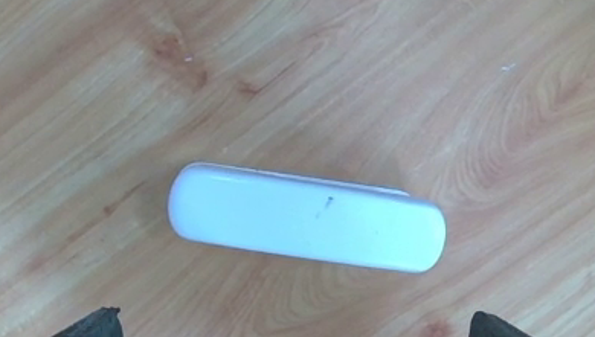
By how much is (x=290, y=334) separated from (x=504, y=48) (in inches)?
6.30

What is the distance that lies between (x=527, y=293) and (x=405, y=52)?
0.128 metres

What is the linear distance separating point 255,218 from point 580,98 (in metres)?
0.169

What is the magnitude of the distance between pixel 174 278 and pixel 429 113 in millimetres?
133

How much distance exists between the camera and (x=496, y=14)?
30.0 centimetres

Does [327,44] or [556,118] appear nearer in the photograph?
[327,44]

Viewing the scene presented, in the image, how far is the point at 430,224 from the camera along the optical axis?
0.246 m

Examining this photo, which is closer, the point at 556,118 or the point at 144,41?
the point at 144,41

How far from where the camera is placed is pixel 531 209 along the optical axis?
1.015ft

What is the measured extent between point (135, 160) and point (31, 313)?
7.8 centimetres

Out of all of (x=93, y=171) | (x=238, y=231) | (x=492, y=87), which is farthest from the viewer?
(x=492, y=87)

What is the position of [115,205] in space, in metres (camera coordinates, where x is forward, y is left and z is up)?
(0.275, 0.076, -0.016)

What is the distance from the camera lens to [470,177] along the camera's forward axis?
0.993ft

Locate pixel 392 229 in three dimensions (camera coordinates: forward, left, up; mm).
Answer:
(245, -35, -23)

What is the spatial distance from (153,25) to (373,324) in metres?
0.161

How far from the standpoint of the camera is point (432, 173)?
11.78 inches

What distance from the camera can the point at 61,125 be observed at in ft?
0.883

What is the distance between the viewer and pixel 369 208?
0.244 m

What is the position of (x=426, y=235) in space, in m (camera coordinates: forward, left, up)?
(0.246, -0.048, -0.025)

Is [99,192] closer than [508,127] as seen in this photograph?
Yes

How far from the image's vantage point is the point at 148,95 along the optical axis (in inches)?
10.81

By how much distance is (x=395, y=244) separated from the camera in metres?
0.245

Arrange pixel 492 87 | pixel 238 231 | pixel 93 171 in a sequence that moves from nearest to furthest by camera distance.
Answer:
pixel 238 231, pixel 93 171, pixel 492 87
